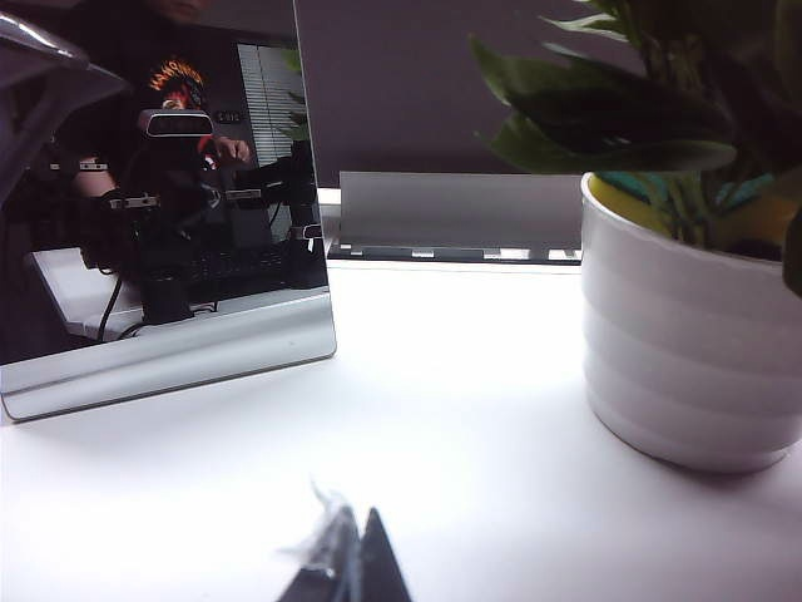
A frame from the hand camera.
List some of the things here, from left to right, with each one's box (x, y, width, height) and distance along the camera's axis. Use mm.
green potted plant: [471, 0, 331, 472], 217 mm
white plant pot: [581, 174, 221, 299], 262 mm

